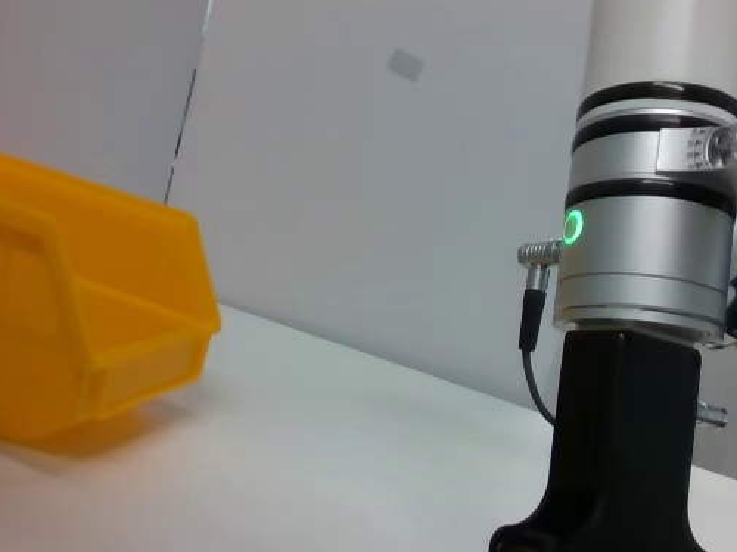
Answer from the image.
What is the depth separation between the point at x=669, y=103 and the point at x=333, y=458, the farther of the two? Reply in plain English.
Roughly 26.2 cm.
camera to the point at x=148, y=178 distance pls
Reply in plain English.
The depth is 84.0 cm.
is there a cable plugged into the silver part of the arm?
yes, there is
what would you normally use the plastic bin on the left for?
it's normally used for storing and sorting small parts or items.
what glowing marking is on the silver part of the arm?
a green ring of light
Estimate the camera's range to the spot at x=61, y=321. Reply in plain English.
41.8 cm.
